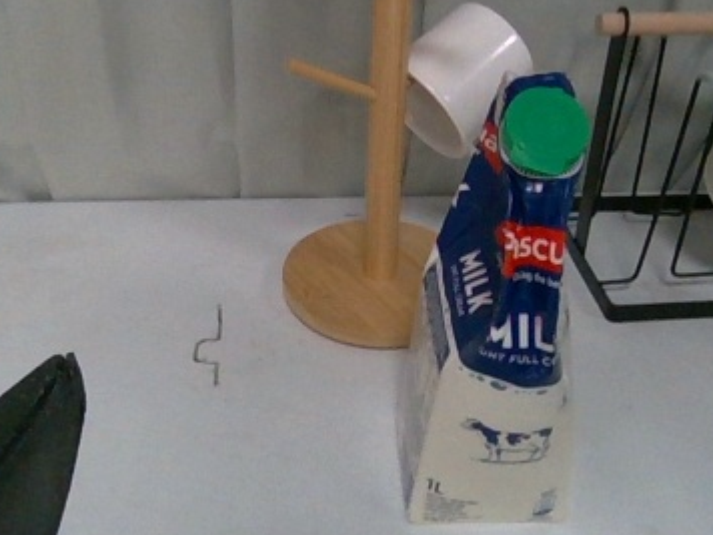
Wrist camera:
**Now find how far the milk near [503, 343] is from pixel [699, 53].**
0.339 m.

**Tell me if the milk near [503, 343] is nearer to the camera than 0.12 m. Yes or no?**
No.

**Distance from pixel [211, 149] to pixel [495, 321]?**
0.334 m.

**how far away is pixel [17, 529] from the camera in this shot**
0.084 m.

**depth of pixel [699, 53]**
0.532 m.

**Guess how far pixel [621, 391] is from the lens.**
0.466 m.

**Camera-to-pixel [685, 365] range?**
0.485 m.

